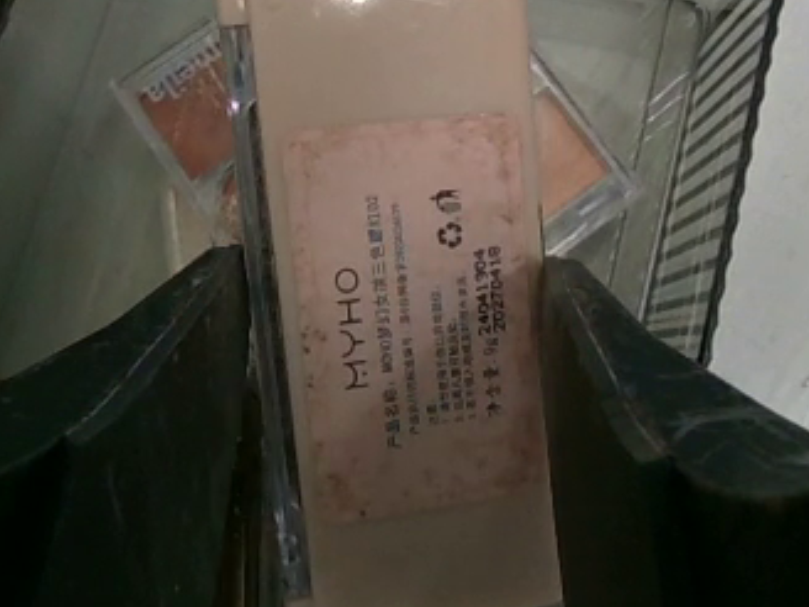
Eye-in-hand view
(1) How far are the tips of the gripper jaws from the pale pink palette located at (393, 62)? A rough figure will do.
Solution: 3cm
